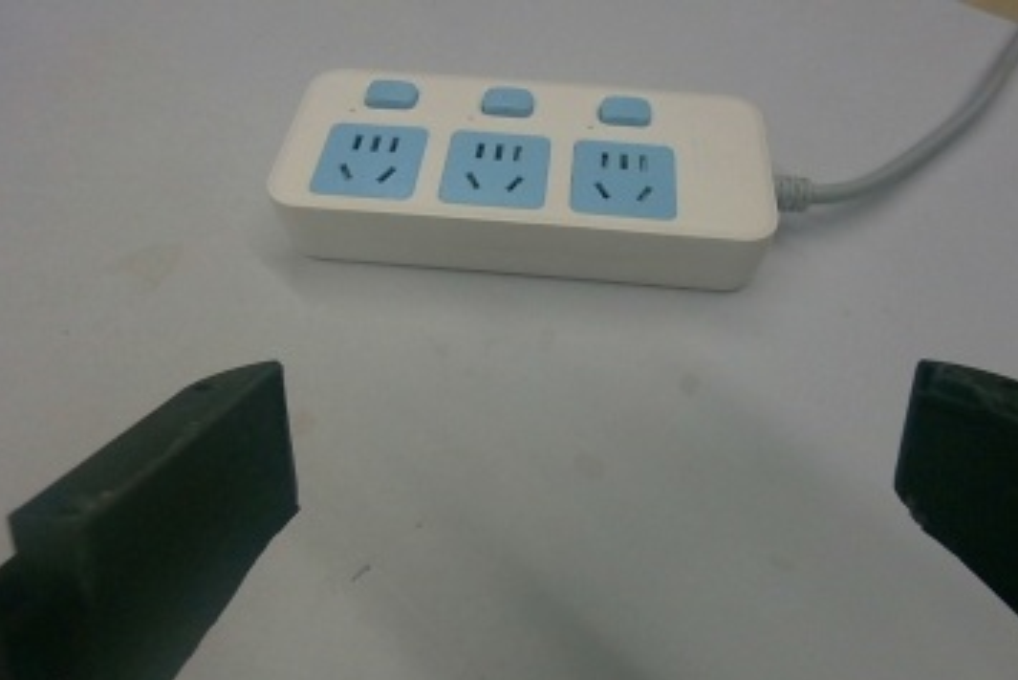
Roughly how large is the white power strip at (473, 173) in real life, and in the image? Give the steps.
Actual size ≈ 16.1 cm
Opposite edges: (280, 159), (772, 197)
Size in pixels = √((772 - 280)² + (197 - 159)²) = 493 px
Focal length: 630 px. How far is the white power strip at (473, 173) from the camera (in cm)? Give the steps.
Distance = focal length × actual size / size in pixels = 630 × 16.1 / 493 = 20.6 cm
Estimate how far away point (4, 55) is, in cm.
27.5
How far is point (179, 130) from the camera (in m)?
0.253
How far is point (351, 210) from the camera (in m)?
0.195
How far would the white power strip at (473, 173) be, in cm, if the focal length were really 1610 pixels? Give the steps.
Distance = focal length × actual size / size in pixels = 1610 × 16.1 / 493 = 52.6 cm
